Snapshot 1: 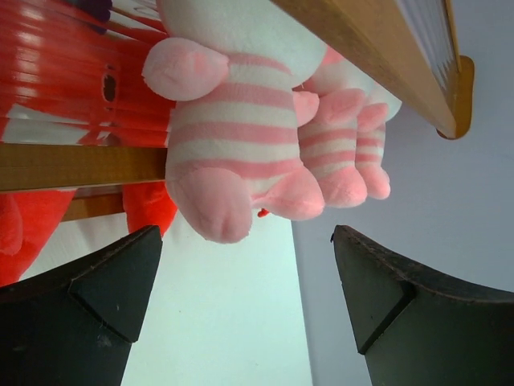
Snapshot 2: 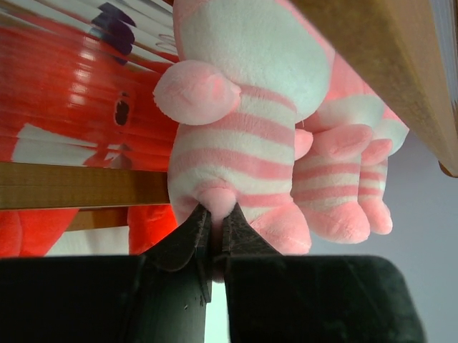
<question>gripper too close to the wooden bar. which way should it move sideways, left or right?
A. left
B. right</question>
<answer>B</answer>
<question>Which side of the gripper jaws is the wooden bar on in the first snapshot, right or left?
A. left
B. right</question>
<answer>B</answer>
